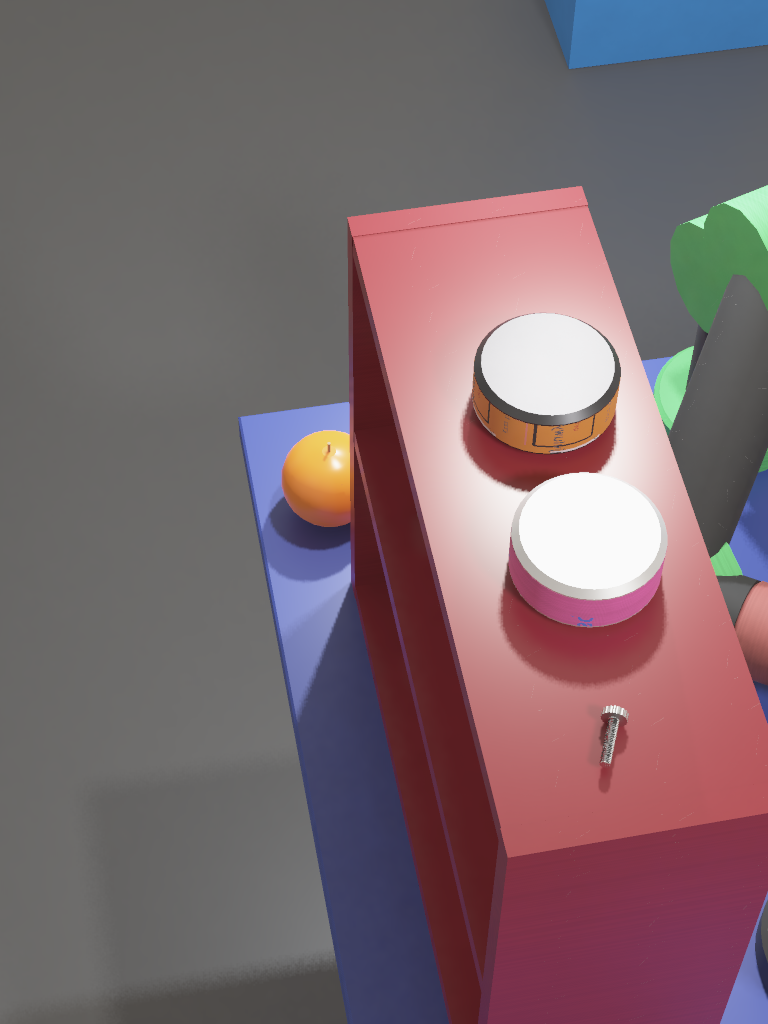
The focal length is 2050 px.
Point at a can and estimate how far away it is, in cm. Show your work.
Location: (587, 549)
Endpoints: (511, 534), (662, 565)
Span in the image = sqrt((662 - 511)**2 + (565 - 534)**2) = 154 px
Physical span ~ 8.3 cm
Depth = focal length * physical span / span in the image = 2050 * 8.3 / 154 = 110.5 cm
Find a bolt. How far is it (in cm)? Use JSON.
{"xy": [612, 722], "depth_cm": 106.7}
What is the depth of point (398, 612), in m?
1.35
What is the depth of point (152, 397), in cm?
258.1
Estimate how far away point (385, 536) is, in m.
1.39
